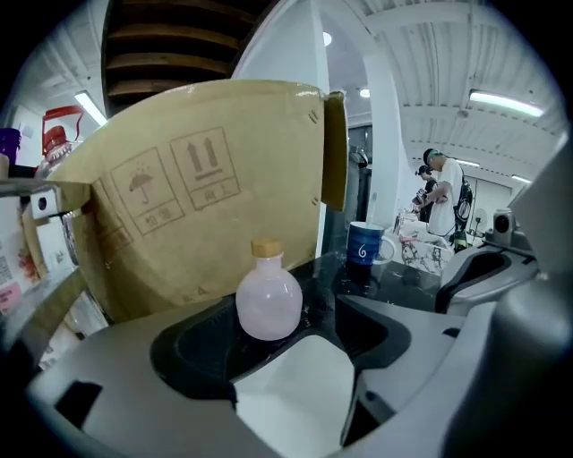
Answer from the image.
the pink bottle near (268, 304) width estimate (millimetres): 68
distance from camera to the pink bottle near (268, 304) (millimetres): 118
